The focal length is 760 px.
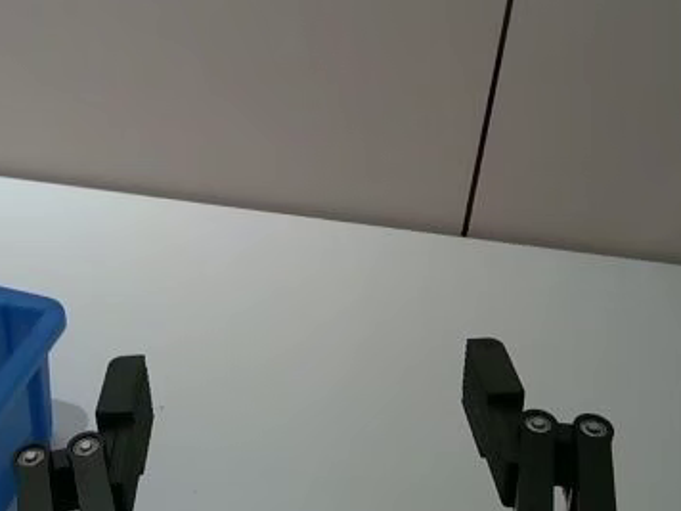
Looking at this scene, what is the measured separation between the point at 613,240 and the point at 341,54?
246 millimetres

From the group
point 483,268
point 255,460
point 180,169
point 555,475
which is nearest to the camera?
point 555,475

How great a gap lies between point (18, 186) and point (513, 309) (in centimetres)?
37.6

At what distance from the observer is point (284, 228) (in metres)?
0.551

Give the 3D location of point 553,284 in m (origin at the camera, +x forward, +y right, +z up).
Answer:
(0.525, 0.143, -0.018)

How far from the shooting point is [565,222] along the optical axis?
1.871 feet

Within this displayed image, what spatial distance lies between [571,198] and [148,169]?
1.042 feet

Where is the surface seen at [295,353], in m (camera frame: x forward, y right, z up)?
(0.443, -0.027, -0.055)

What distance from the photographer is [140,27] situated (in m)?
0.512

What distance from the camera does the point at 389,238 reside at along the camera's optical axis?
554 millimetres

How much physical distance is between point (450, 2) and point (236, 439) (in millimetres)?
305

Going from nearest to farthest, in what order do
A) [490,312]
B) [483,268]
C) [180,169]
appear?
[490,312] → [483,268] → [180,169]

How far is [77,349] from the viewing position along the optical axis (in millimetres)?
426

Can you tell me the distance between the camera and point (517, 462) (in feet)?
0.501

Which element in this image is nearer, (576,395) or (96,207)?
(576,395)

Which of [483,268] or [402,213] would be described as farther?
[402,213]

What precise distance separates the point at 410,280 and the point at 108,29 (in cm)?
27.6

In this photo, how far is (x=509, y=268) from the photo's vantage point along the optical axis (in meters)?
0.536

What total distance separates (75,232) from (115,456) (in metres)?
0.396

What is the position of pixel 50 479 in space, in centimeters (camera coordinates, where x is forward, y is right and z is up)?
(14.4, -5.5, -4.2)

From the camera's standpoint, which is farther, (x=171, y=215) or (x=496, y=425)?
(x=171, y=215)

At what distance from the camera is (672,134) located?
527 millimetres

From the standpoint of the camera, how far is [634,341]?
48.4 cm
